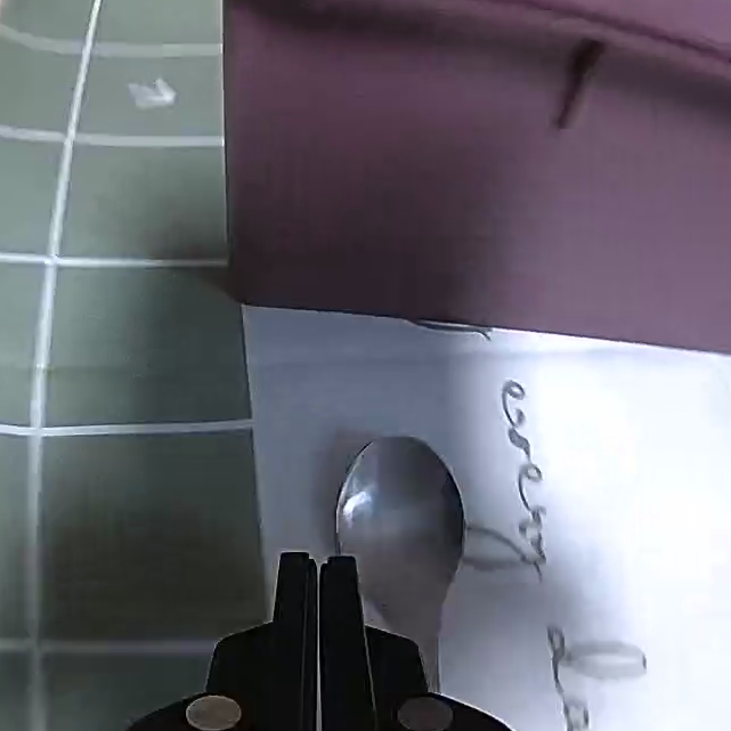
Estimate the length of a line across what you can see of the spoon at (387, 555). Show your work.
True size ≈ 2.6 cm
Edge pixels: (339, 547), (458, 569)
Size in pixels = √((458 - 339)² + (569 - 547)²) = 121 px
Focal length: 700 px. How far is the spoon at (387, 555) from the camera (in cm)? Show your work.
Depth = focal length · true size / size in pixels = 700 · 2.6 / 121 = 15.0 cm
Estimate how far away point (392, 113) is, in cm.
11.7
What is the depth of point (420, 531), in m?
0.14
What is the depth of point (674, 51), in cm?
9.1
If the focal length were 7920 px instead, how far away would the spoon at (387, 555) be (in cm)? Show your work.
Depth = focal length · true size / size in pixels = 7920 · 2.6 / 121 = 170.2 cm
